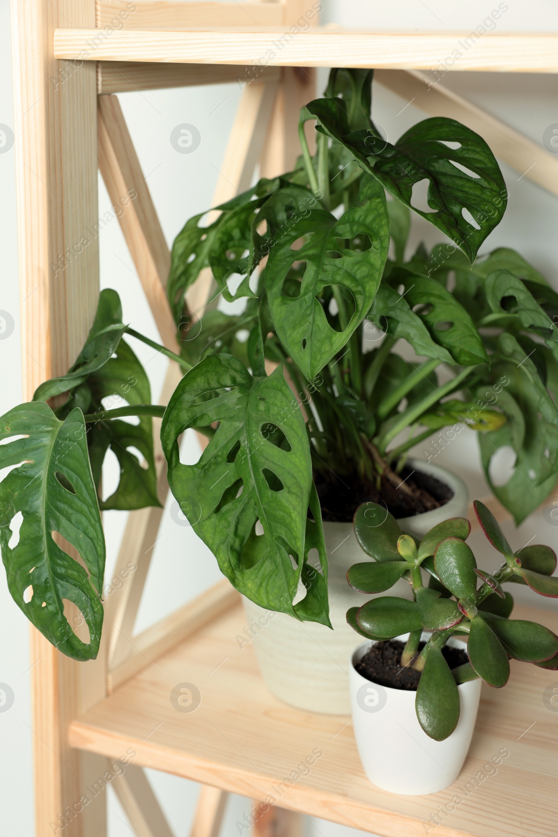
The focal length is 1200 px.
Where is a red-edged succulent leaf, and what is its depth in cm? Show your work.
Pixel: (437, 697)
Edge pixels: (434, 645), (439, 740)
Size in the image = sqrt((439 - 434)^2 + (740 - 645)^2) = 95 px
Physical size: about 5.5 cm
Depth = focal length * physical size / size in the image = 1200 * 5.5 / 95 = 69.5 cm
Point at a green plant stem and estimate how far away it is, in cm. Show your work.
Pixel: (422, 408)
Edge pixels: (378, 443), (475, 366)
Size in the image = sqrt((475 - 378)^2 + (443 - 366)^2) = 124 px
Physical size: about 8.8 cm
Depth = focal length * physical size / size in the image = 1200 * 8.8 / 124 = 85.2 cm
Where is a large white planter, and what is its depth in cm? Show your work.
Pixel: (319, 645)
Edge pixels: (273, 693), (444, 470)
Size in the image = sqrt((444 - 273)^2 + (693 - 470)^2) = 281 px
Physical size: about 18.9 cm
Depth = focal length * physical size / size in the image = 1200 * 18.9 / 281 = 80.7 cm
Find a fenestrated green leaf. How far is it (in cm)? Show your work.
Pixel: (248, 475)
Edge pixels: (213, 357), (284, 611)
Size in the image = sqrt((284 - 213)^2 + (611 - 357)^2) = 264 px
Physical size: about 15.3 cm
Depth = focal length * physical size / size in the image = 1200 * 15.3 / 264 = 69.5 cm
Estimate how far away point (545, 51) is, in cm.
63.8
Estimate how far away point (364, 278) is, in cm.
68.1
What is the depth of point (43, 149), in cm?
73.8
